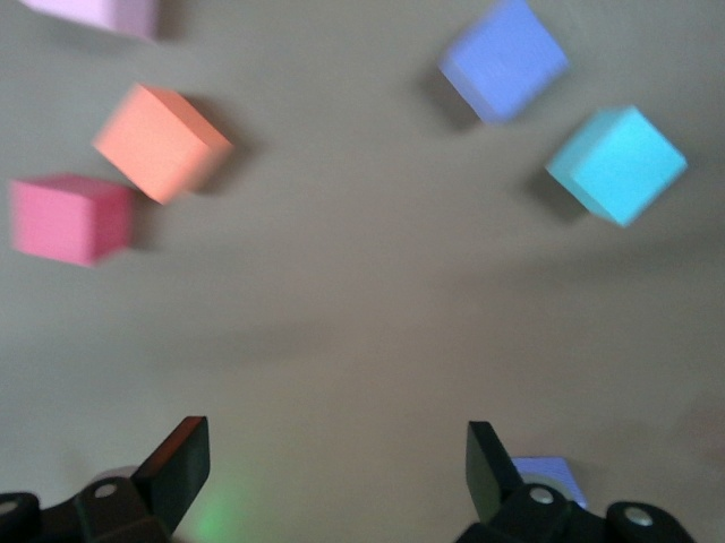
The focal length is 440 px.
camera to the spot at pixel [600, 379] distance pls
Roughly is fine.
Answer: 44 cm
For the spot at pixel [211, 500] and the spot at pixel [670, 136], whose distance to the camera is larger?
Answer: the spot at pixel [211, 500]
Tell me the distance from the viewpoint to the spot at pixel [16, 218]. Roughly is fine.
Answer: 42 cm
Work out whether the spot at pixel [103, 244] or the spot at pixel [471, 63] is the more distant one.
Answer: the spot at pixel [103, 244]
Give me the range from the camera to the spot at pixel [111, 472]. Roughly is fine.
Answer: 50 cm
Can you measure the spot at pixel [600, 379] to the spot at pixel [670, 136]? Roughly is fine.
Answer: 24 cm
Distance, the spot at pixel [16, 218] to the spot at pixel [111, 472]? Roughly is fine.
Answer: 30 cm
